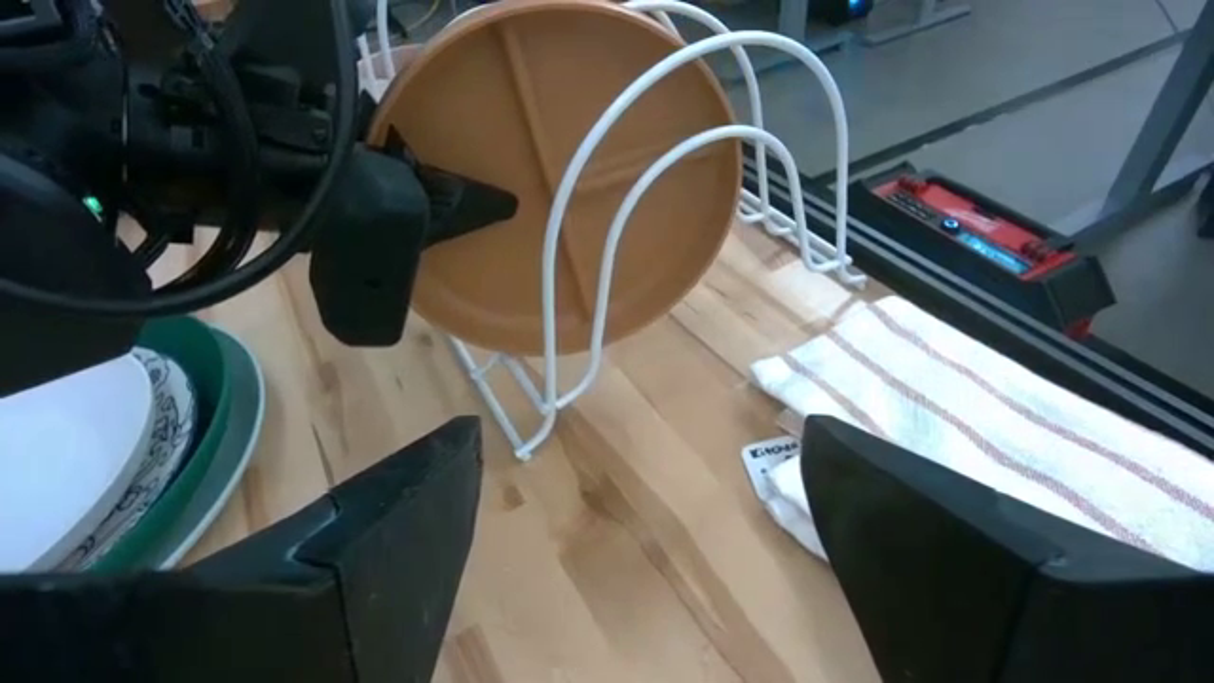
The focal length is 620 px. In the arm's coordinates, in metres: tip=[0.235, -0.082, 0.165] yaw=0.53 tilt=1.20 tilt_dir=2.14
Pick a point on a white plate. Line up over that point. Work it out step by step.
White plate: at (78, 420)
Going straight down, the gripper lands: below the image
Error right in the image ≈ -0.336 m
Error up in the image ≈ 0.164 m
Image right, in the arm's axes = (cos(yaw), sin(yaw)) = (cos(0.53), sin(0.53)) = (0.863, 0.506)
Image up, in the arm's axes = (-sin(yaw), cos(yaw)) = (-0.506, 0.863)
Move = error right * image right + error up * image up = -0.336 * (0.863, 0.506) + 0.164 * (-0.506, 0.863) = (-0.373, -0.028) m
Target = tip + move = (0.235, -0.082) + (-0.373, -0.028) = (-0.138, -0.110) m
Length of the move = sqrt((-0.373)^2 + (-0.028)^2) = 0.374 m
Lined up before moving (within 0.02 m)? 0.374 >= 0.02, so no
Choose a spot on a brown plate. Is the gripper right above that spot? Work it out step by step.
Brown plate: at (496, 103)
Going straight down, the gripper lands: below the image
Error right in the image ≈ -0.061 m
Error up in the image ≈ 0.206 m
Image right, in the arm's axes = (cos(yaw), sin(yaw)) = (cos(0.53), sin(0.53)) = (0.863, 0.506)
Image up, in the arm's axes = (-sin(yaw), cos(yaw)) = (-0.506, 0.863)
Move = error right * image right + error up * image up = -0.061 * (0.863, 0.506) + 0.206 * (-0.506, 0.863) = (-0.157, 0.147) m
Target = tip + move = (0.235, -0.082) + (-0.157, 0.147) = (0.078, 0.065) m
Length of the move = sqrt((-0.157)^2 + 0.147^2) = 0.215 m
Lined up (within 0.02 m)? 0.215 >= 0.02, so no
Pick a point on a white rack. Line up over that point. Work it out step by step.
White rack: at (824, 257)
Going straight down, the gripper lands: below the image
Error right in the image ≈ 0.124 m
Error up in the image ≈ 0.287 m
Image right, in the arm's axes = (cos(yaw), sin(yaw)) = (cos(0.53), sin(0.53)) = (0.863, 0.506)
Image up, in the arm's axes = (-sin(yaw), cos(yaw)) = (-0.506, 0.863)
Move = error right * image right + error up * image up = 0.124 * (0.863, 0.506) + 0.287 * (-0.506, 0.863) = (-0.038, 0.310) m
Target = tip + move = (0.235, -0.082) + (-0.038, 0.310) = (0.197, 0.228) m
Length of the move = sqrt((-0.038)^2 + 0.310^2) = 0.312 m
Lined up before moving (within 0.02 m)? 0.312 >= 0.02, so no
